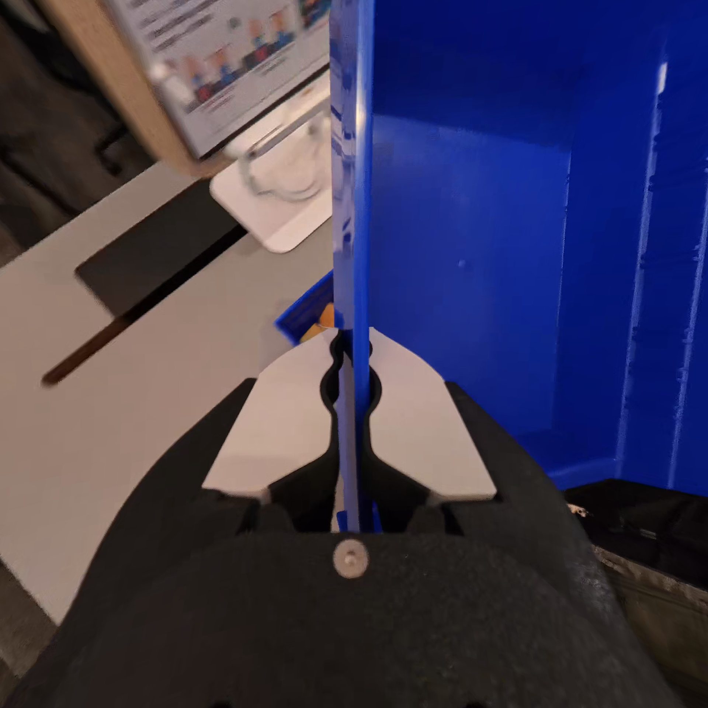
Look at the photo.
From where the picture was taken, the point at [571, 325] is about 22.7 cm away.
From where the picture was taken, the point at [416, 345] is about 20.7 cm away.
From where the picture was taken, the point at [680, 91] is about 16.8 cm away.
